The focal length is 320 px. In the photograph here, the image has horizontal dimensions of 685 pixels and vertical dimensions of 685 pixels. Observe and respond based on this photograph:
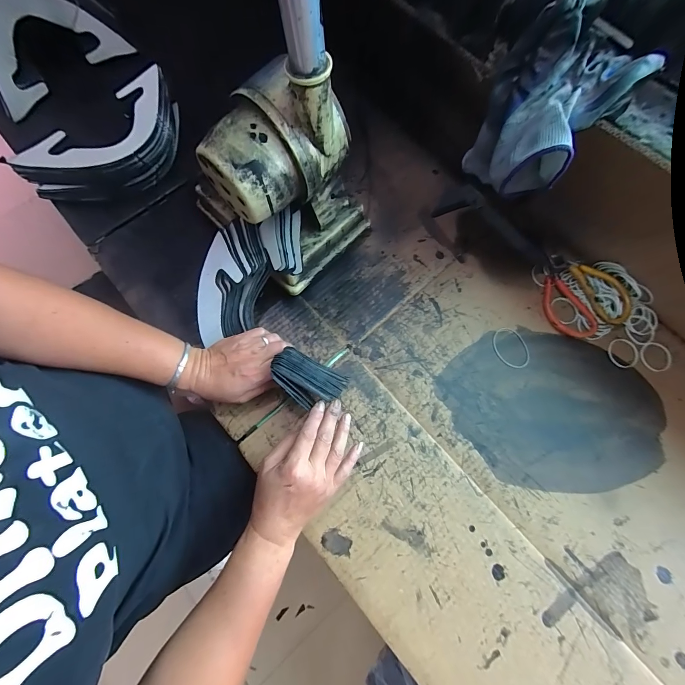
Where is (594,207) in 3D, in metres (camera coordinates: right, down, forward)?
(0.345, -0.185, 0.437)

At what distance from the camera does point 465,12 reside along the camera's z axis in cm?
43.3

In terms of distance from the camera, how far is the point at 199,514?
1.220ft

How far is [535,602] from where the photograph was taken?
36.7 centimetres

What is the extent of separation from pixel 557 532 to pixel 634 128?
1.607 ft

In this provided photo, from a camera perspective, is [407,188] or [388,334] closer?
[388,334]

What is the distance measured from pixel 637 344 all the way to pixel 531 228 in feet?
0.736

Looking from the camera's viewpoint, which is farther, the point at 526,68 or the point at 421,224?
the point at 421,224

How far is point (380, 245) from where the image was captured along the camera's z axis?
0.500 m

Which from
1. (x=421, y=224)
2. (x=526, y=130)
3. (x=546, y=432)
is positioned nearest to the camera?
(x=526, y=130)

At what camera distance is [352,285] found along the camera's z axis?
483 millimetres

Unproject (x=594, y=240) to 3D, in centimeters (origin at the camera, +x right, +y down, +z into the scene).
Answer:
(35.9, -14.6, 45.5)

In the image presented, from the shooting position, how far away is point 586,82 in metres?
0.334

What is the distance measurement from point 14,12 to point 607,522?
1.151 m

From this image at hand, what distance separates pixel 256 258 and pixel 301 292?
8.8 centimetres

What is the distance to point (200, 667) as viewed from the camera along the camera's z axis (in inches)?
10.68

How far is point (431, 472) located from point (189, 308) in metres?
0.410

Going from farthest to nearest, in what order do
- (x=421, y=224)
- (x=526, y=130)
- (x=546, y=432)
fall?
(x=421, y=224)
(x=546, y=432)
(x=526, y=130)

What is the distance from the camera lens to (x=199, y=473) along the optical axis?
15.49 inches

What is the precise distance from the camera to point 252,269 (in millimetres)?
407

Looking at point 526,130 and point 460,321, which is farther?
point 460,321

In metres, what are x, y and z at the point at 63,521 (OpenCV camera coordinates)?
(-0.181, 0.116, 0.207)

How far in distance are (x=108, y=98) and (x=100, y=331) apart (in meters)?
0.570
